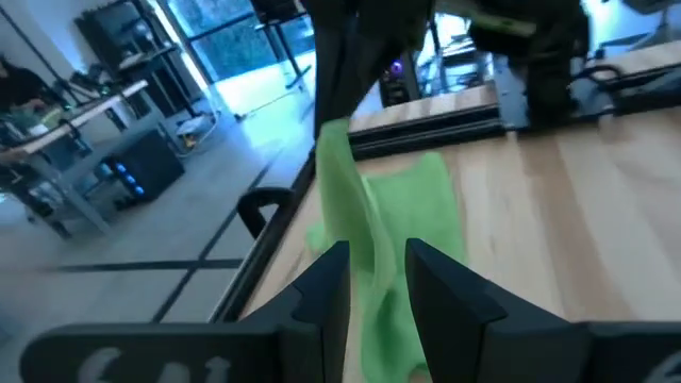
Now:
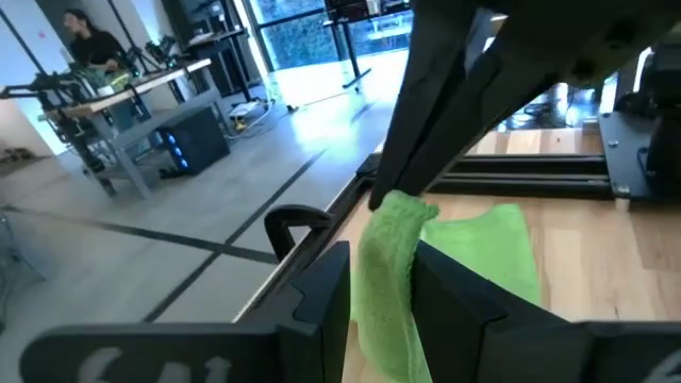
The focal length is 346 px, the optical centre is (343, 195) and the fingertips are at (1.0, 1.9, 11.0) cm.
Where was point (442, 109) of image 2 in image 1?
[339, 76]
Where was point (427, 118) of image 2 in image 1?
[331, 82]
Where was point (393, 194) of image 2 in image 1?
[327, 125]
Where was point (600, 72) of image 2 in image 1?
[417, 41]
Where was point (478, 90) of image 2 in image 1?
[353, 62]
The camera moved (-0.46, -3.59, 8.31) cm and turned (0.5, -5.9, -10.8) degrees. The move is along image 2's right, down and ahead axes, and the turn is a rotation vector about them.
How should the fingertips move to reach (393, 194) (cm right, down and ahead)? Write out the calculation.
Match in image 1: (327, 125)
Lens distortion: small
Without the rotation = (327, 125) rotated by (-0.5, 5.9, 10.8) degrees = (376, 130)
Parallax in y = 130 - 194 = -64 px
Pixels from centre = 130 - 195 = -65 px
Depth = (focal length * move down - pixels from centre * move ahead) / parallax = (346 * (-3.59) - (-65) * 8.31) / (-64) = (-1242.14 - (-540.15)) / (-64) = -701.99 / (-64) = 11.0 cm
Right of the camera = (x - centre x) * depth / focal length = (393 - 343) * 11.0 / 346 = 1.6 cm
Down from the camera = (y - centre y) * depth / focal length = (194 - 195) * 11.0 / 346 = 0.0 cm
Offset = (right, down, depth) - fingertips = (1.6, 0.0, 11.0) - (1.0, 1.9, 11.0) = (0.6, -1.9, 0.0) cm
Would closing now pinch that exact spot? no
